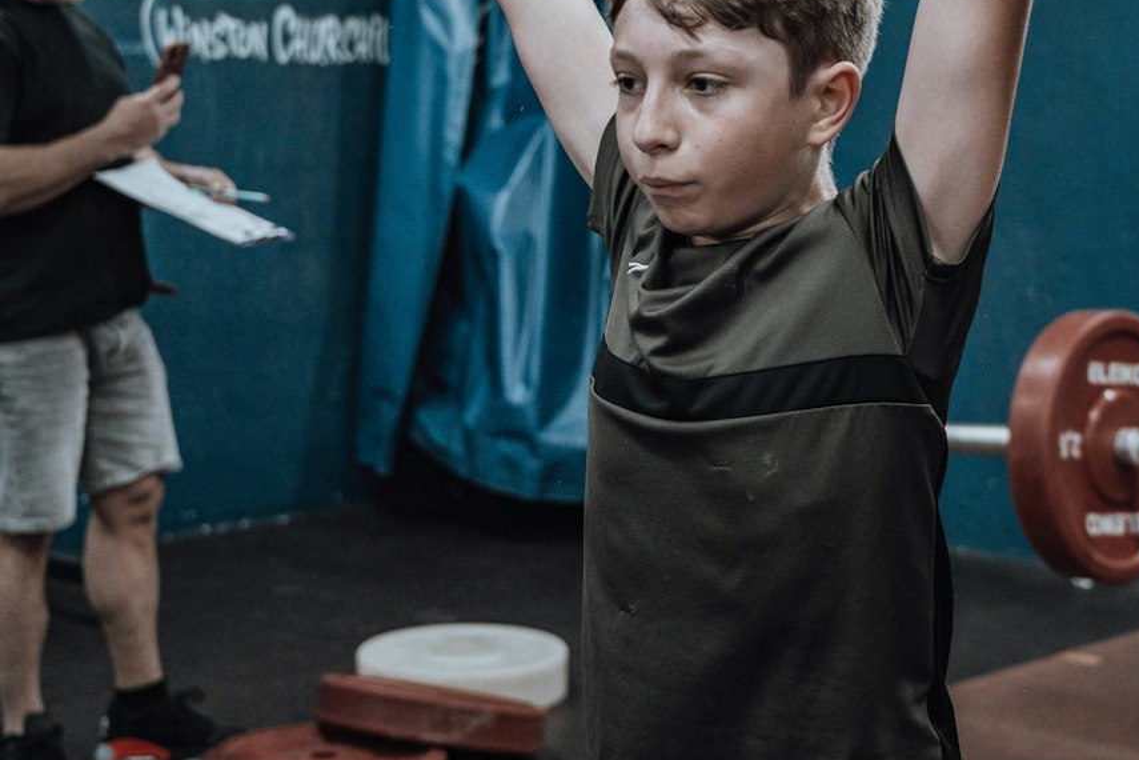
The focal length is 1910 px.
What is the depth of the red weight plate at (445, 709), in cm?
252.9
